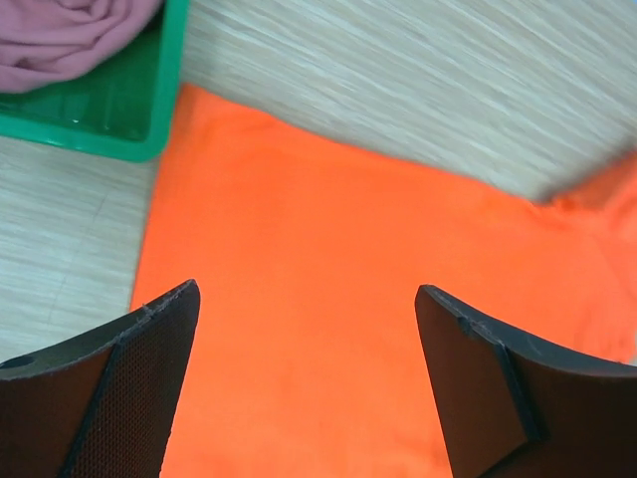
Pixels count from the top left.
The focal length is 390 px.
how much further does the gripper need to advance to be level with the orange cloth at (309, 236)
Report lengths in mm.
About 138 mm, forward only.
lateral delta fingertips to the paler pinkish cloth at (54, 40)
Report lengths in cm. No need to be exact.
Estimate: 16 cm to the left.
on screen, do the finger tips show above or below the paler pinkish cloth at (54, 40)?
In the image, the finger tips are below the paler pinkish cloth at (54, 40).
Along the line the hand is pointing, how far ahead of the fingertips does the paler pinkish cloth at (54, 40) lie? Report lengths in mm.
170 mm from the fingertips.
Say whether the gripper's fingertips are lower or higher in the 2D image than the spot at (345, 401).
In the 2D image, the gripper's fingertips appear higher than the spot at (345, 401).
